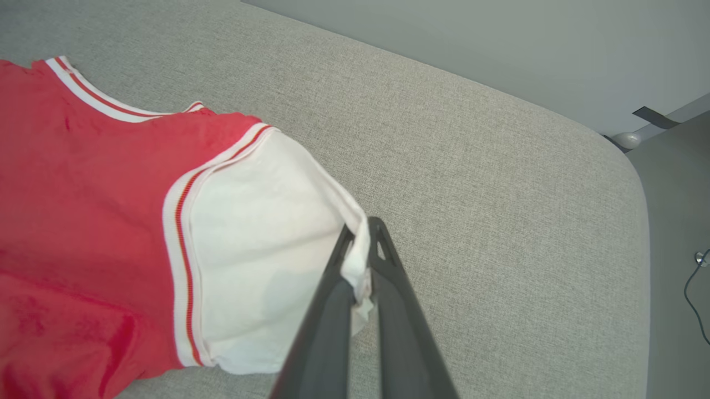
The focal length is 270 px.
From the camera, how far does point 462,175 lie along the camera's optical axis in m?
0.239

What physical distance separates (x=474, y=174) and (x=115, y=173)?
281 mm

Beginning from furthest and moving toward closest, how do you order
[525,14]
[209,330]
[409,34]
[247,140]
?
[409,34], [525,14], [247,140], [209,330]

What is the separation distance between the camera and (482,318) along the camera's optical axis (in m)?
0.206

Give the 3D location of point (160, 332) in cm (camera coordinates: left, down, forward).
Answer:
(12.0, 8.3, 16.4)

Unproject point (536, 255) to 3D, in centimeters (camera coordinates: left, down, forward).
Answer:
(-15.5, 4.8, 22.7)

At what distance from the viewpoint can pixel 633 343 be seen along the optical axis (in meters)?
0.226

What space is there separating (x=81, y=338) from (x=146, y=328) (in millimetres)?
38

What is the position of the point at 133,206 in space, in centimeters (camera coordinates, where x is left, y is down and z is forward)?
(14.9, 0.5, 17.9)

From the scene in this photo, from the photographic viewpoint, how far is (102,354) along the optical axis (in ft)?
0.505

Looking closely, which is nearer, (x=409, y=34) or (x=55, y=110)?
(x=55, y=110)

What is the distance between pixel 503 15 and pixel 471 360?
40.7cm

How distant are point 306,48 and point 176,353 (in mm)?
274

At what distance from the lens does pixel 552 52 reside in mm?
364

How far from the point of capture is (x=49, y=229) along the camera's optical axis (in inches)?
6.76

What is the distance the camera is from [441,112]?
0.854 ft

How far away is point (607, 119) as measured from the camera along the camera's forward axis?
0.426 m

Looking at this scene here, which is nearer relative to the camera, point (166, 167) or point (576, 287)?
point (166, 167)

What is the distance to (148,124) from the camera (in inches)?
8.03

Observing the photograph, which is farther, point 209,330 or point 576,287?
point 576,287

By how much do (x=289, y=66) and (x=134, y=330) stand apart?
23.9cm

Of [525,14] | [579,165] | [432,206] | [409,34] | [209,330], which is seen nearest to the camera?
[209,330]

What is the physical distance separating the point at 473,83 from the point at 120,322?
36.3 centimetres
